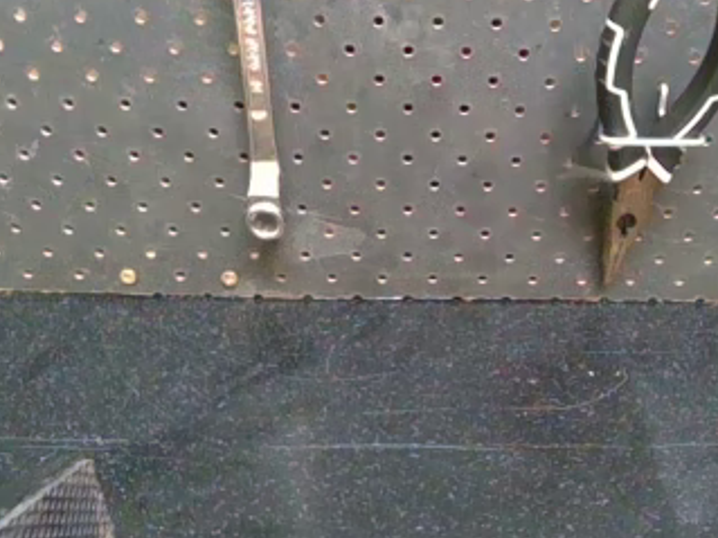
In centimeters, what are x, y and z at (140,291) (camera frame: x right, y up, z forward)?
(-11.2, -1.1, 39.5)

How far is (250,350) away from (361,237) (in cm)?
7.6

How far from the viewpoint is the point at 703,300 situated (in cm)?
37.0

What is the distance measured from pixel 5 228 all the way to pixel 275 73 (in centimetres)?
16.1

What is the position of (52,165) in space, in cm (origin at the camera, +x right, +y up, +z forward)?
(-14.4, 5.0, 36.2)

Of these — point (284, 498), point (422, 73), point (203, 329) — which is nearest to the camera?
point (284, 498)

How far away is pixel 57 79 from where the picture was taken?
340 millimetres

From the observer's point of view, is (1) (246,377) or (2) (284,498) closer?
(2) (284,498)

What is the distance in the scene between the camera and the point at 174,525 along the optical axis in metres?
0.28

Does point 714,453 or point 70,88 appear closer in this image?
point 714,453

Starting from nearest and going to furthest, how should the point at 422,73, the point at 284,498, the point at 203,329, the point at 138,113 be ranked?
1. the point at 284,498
2. the point at 422,73
3. the point at 138,113
4. the point at 203,329

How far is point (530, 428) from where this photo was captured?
0.999ft

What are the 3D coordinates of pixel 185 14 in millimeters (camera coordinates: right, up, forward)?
(-74, 110, 320)

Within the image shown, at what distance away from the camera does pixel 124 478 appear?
0.972ft

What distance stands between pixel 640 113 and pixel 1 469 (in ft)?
1.01

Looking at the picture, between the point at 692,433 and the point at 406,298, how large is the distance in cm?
15.4

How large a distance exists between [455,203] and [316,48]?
0.10 metres

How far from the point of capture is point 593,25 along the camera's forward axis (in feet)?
1.00

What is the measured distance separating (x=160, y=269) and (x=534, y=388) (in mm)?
197

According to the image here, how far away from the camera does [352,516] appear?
275 mm

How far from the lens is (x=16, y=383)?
1.130 feet

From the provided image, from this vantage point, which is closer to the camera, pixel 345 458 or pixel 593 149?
pixel 345 458

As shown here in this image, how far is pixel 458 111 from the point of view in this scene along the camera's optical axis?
331mm
